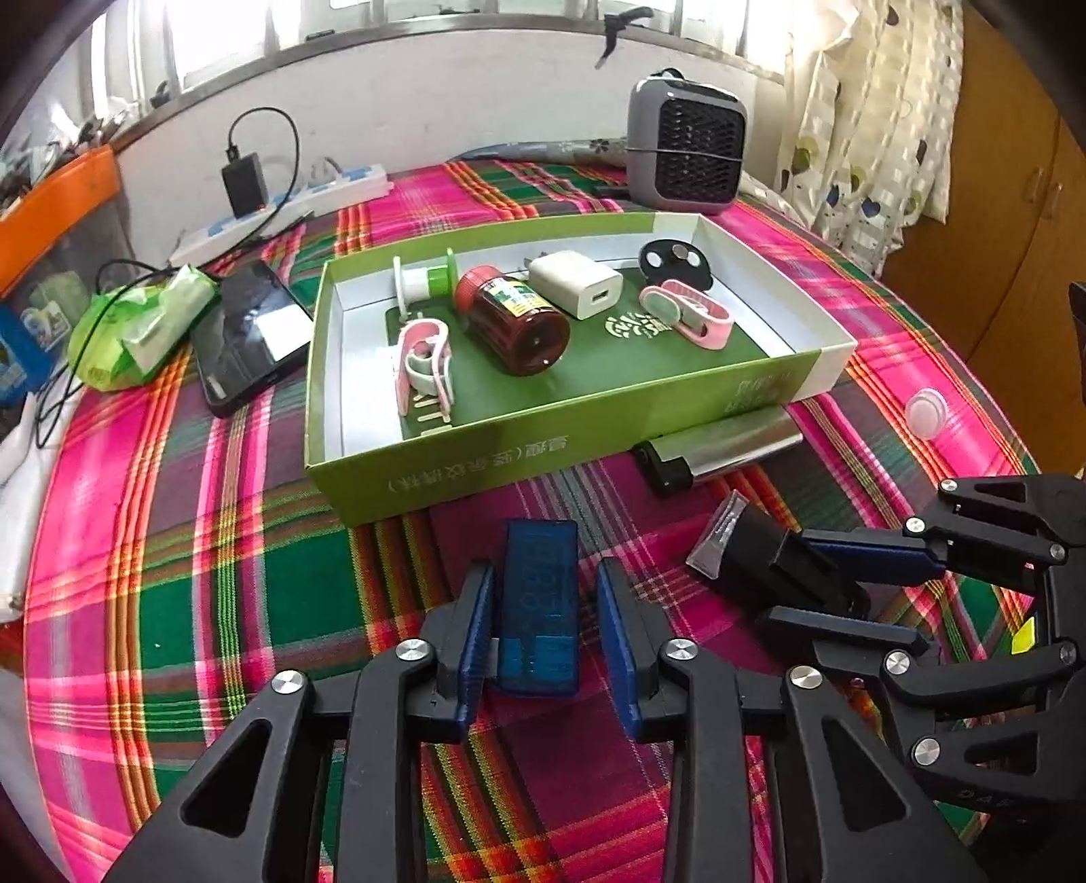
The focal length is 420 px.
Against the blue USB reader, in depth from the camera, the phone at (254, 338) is farther.
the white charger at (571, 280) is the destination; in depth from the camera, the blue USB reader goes farther
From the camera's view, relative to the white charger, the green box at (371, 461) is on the left.
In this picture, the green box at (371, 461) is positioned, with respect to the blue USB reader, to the left.
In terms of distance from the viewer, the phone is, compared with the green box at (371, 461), farther.
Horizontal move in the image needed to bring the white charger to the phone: left.
